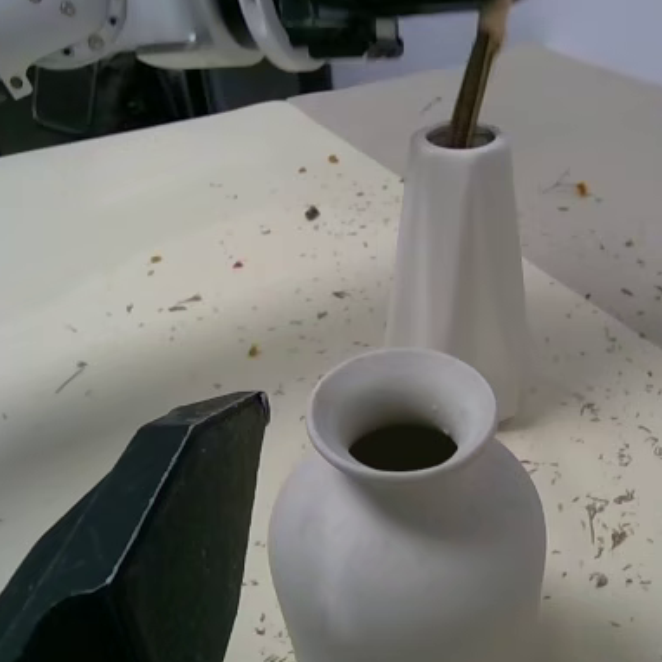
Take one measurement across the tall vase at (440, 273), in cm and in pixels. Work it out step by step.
Physical size ≈ 6.0 cm
Edge pixels: (394, 273), (522, 273)
Size in the image = 522 - 394 = 128 px
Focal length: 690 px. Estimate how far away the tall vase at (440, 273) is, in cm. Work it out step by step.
Distance from the camera = focal length · physical size / size in the image = 690 · 6.0 / 128 = 32.3 cm
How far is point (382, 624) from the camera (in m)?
0.165
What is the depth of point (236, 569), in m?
0.089
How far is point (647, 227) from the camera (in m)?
0.530
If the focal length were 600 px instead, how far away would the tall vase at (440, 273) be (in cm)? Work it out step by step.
Distance from the camera = focal length · physical size / size in the image = 600 · 6.0 / 128 = 28.1 cm
